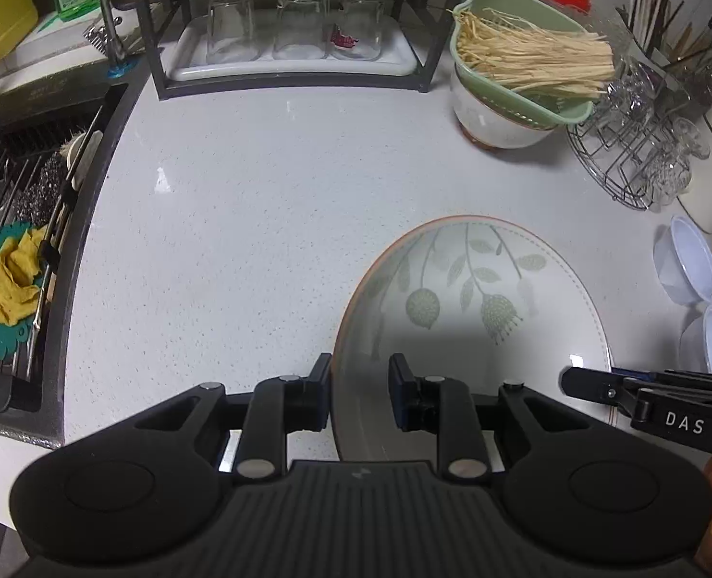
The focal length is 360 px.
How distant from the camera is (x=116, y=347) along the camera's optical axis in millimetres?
203

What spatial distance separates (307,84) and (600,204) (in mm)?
348

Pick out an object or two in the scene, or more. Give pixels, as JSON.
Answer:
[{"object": "sink", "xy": [53, 399]}, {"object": "wire glass rack", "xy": [642, 140]}]

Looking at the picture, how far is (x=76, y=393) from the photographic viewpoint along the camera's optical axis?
0.604ft

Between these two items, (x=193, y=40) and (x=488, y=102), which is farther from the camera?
(x=193, y=40)

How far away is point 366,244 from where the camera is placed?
26.2 centimetres

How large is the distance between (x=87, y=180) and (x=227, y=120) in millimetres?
144

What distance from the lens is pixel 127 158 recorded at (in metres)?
0.260

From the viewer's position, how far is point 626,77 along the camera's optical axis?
284 millimetres

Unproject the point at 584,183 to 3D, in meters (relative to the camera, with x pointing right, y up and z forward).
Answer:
(0.263, 0.120, 0.341)

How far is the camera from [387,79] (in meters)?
0.332

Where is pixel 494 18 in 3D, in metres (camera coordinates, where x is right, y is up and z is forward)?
(0.123, 0.240, 0.236)

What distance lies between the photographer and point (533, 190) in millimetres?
317

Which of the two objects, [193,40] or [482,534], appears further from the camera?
[193,40]

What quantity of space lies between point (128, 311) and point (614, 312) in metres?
0.408

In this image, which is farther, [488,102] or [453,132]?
[453,132]

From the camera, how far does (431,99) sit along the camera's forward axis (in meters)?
0.345

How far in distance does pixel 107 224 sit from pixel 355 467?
10.88 inches
